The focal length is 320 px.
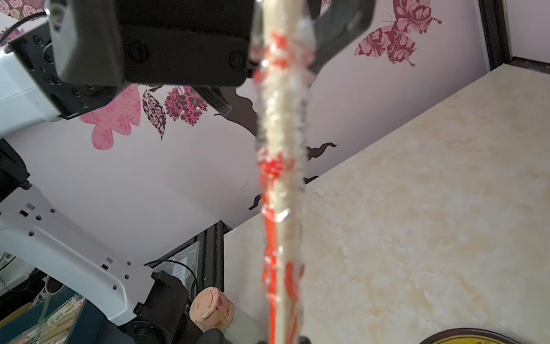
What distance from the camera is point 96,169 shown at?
69.2 cm

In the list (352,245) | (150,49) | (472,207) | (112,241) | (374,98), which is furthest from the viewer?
(112,241)

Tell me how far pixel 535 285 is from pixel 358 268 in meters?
0.210

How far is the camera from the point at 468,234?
417mm

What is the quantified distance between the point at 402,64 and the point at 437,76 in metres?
0.094

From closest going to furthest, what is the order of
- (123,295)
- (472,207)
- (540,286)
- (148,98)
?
1. (540,286)
2. (123,295)
3. (472,207)
4. (148,98)

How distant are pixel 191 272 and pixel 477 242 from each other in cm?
53.4

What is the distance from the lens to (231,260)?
645 millimetres

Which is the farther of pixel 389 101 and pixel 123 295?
pixel 389 101

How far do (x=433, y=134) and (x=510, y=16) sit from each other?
28.7 cm

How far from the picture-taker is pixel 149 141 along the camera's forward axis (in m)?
0.685

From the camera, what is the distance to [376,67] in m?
0.685

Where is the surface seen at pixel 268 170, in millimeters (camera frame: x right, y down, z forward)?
(-1, 0, 57)

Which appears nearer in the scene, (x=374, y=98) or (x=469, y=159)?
(x=469, y=159)

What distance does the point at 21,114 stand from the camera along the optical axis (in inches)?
9.80

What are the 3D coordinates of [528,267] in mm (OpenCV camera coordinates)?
(290, 101, 351)

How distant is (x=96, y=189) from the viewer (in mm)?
710

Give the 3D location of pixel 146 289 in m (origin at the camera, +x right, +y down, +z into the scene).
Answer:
(-0.169, 0.144, 0.423)

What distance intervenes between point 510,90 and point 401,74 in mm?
206

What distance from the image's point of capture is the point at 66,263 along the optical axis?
1.197ft

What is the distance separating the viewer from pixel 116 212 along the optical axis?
741 millimetres

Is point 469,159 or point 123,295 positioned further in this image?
point 469,159

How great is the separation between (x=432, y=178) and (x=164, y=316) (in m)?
0.456
